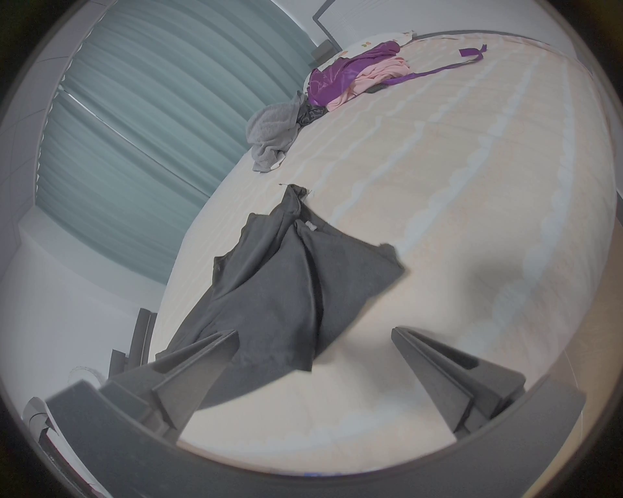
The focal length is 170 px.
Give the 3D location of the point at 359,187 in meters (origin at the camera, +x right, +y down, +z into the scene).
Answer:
(0.051, -0.066, 0.169)

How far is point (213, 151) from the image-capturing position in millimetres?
1214

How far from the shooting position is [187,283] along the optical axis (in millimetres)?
471

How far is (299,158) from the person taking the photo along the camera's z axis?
1.033 feet

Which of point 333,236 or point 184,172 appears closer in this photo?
point 333,236

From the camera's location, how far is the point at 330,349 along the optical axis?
11.0 cm

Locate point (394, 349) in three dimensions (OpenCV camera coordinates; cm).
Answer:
(5.0, 6.0, 8.6)

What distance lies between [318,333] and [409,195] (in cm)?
13.4

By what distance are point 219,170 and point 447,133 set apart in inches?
65.94

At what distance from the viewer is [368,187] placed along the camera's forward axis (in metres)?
0.161

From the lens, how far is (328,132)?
0.970 feet

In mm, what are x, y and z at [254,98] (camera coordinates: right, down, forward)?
(-462, -1233, 1045)

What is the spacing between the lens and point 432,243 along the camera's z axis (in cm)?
9.9

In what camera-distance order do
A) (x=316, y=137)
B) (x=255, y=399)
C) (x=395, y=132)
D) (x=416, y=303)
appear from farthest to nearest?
1. (x=316, y=137)
2. (x=395, y=132)
3. (x=255, y=399)
4. (x=416, y=303)

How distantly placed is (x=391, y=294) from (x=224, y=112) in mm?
1661

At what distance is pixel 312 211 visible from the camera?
0.198 meters

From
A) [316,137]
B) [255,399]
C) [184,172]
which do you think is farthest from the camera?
[184,172]

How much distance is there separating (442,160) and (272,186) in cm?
29.5

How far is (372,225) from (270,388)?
0.558 ft

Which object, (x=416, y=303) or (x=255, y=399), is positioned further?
(x=255, y=399)

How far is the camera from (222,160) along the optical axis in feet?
4.222

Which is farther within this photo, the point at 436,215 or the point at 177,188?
the point at 177,188

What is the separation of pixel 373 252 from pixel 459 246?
0.061m
